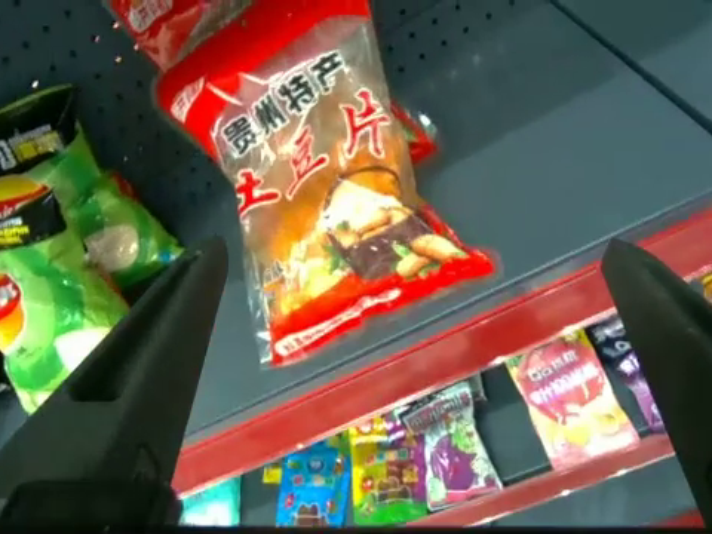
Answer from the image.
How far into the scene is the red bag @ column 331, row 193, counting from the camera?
From the viewpoint of this photo, the red bag @ column 331, row 193 is 13 in away.

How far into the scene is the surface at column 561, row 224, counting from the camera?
From the viewpoint of this photo, the surface at column 561, row 224 is 12 in away.

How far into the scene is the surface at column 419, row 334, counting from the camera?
From the viewpoint of this photo, the surface at column 419, row 334 is 13 in away.

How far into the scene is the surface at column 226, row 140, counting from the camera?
From the viewpoint of this photo, the surface at column 226, row 140 is 15 in away.

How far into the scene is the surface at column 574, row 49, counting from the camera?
From the viewpoint of this photo, the surface at column 574, row 49 is 16 in away.

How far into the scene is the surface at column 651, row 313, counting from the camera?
From the viewpoint of this photo, the surface at column 651, row 313 is 4 in away.

